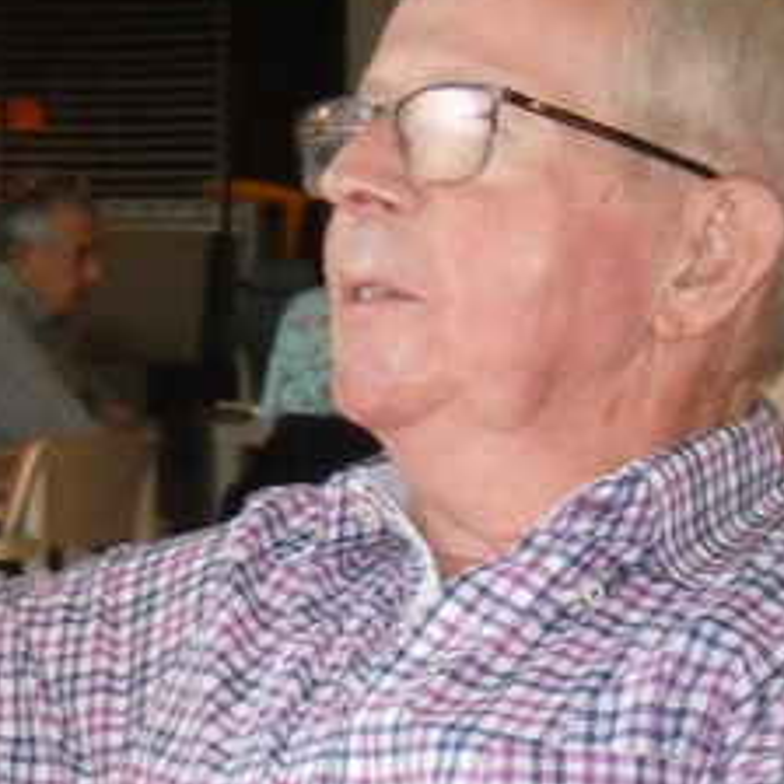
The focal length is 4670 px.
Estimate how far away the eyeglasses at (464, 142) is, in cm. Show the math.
Endpoints: (301, 187), (714, 168)
Physical span ≈ 16.6 cm
Span in the image = √((714 - 301)² + (187 - 168)²) = 413 px
Distance from the camera = focal length · physical span / span in the image = 4670 · 16.6 / 413 = 187.7 cm
